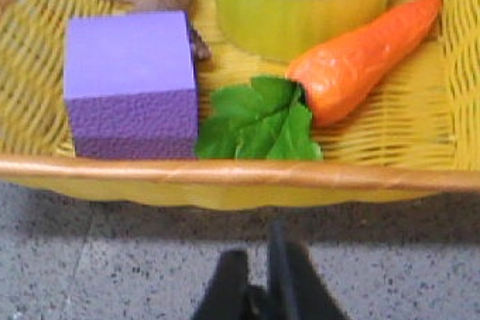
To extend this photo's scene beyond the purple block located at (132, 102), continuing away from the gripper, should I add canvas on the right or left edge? Left.
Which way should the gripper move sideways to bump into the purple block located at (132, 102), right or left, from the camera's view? Left.
